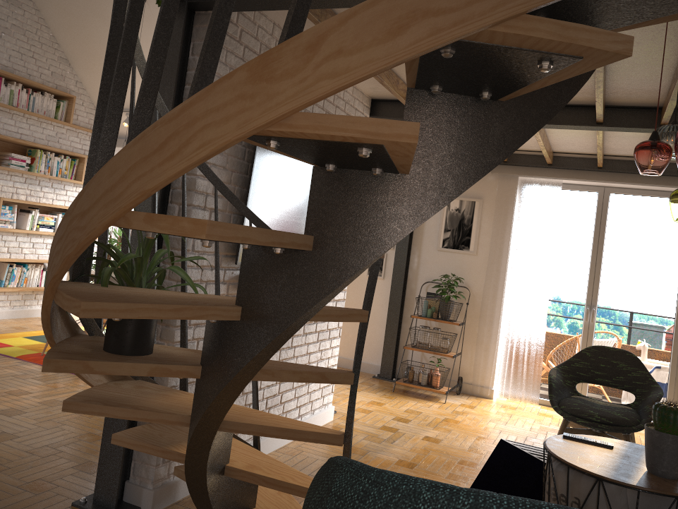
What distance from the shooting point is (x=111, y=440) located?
2.63 meters

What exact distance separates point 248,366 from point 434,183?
73 cm

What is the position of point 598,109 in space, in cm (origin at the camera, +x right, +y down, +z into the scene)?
(163, -91, 389)

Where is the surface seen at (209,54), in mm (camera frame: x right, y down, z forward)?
(-285, -438, 1351)

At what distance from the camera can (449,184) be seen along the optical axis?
161cm

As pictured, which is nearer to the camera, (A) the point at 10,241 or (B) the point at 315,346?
(B) the point at 315,346

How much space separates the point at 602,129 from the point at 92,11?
548 centimetres

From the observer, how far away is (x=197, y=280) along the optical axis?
3026mm

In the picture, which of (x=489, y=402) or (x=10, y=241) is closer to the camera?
(x=489, y=402)

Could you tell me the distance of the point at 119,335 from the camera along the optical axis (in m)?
2.02

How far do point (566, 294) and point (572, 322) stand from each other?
0.93 feet

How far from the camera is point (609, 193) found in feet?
20.3

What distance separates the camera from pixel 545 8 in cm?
154

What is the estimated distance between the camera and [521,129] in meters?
1.66

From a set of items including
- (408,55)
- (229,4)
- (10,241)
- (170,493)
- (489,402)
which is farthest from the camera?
(10,241)

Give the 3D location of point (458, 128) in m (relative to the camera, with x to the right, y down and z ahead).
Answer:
(0.31, -0.33, 1.61)

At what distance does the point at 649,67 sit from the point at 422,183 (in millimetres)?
2423

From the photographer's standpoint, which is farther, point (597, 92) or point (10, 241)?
point (10, 241)

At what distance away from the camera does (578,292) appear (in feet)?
20.6

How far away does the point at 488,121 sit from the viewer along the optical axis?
1626 mm

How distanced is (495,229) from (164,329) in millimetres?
4218

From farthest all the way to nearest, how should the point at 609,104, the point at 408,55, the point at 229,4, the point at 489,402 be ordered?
1. the point at 489,402
2. the point at 609,104
3. the point at 229,4
4. the point at 408,55

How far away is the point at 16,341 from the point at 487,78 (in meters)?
5.87
